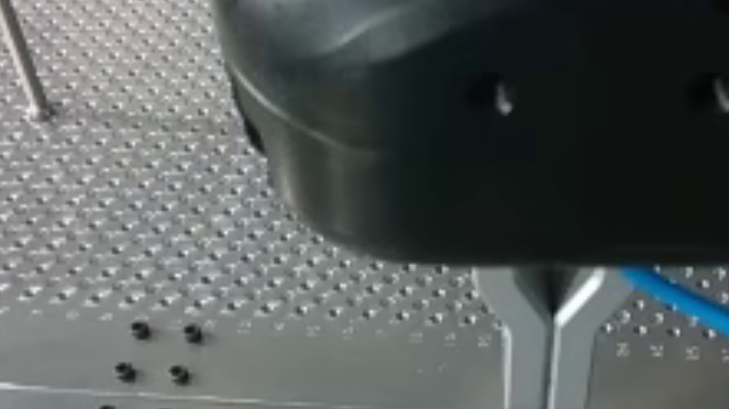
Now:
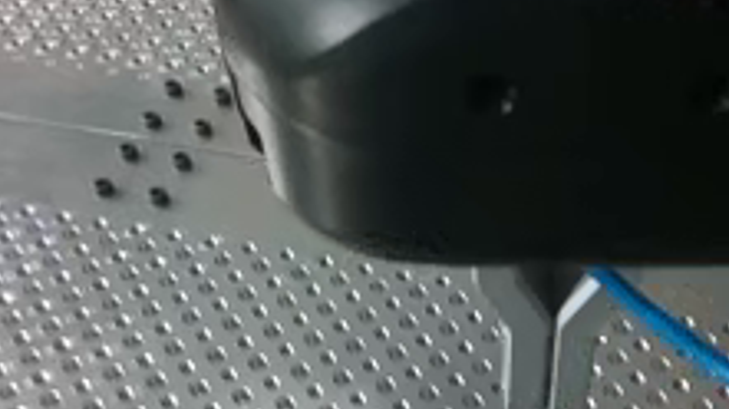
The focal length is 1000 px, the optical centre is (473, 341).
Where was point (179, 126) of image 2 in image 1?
[155, 376]
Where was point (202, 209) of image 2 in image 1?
out of view
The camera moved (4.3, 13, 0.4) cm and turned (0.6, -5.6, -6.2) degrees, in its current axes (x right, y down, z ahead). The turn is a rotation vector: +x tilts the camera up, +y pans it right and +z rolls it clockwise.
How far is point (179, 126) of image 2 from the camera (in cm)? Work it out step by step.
In image 1: (155, 376)
Lens distortion: small
Corrected for the turn = (155, 376) rotated by (-0.6, 5.6, 6.2) degrees = (257, 357)
Disparity in y = 357 - 126 = 231 px
Pixels from centre = 357 - 341 = 16 px
Depth = (focal length * move down - pixels from centre * move ahead) / disparity = (1000 * 13 - 16 * 0.4) / 231 = (13000 - 6.4) / 231 = 12993.6 / 231 = 56.2 cm
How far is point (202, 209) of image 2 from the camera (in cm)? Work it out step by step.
In image 1: out of view, so can't triangulate
Estimated depth: about 52.3 cm
